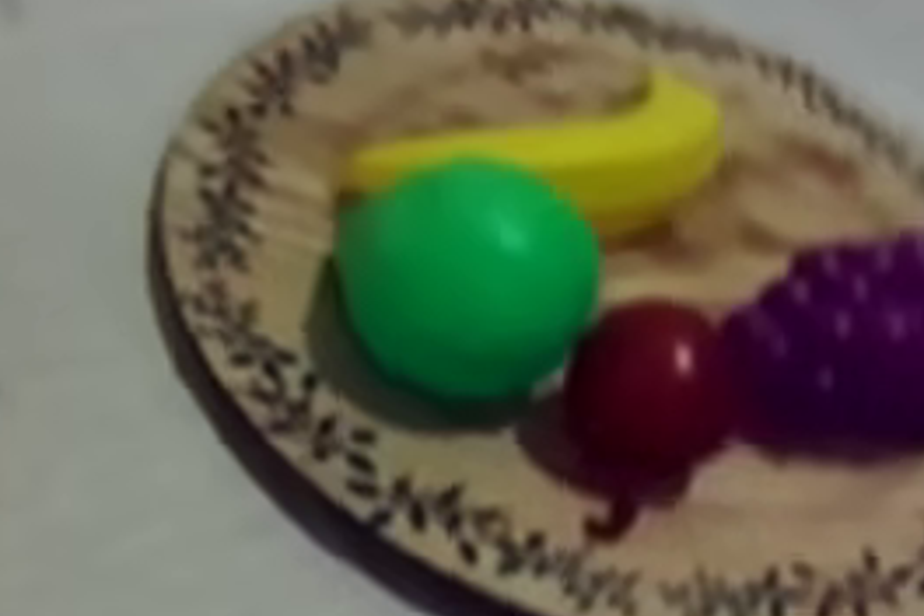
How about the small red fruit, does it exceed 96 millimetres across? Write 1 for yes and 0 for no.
0
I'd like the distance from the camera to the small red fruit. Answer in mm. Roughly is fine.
354 millimetres
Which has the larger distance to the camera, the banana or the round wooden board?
the banana
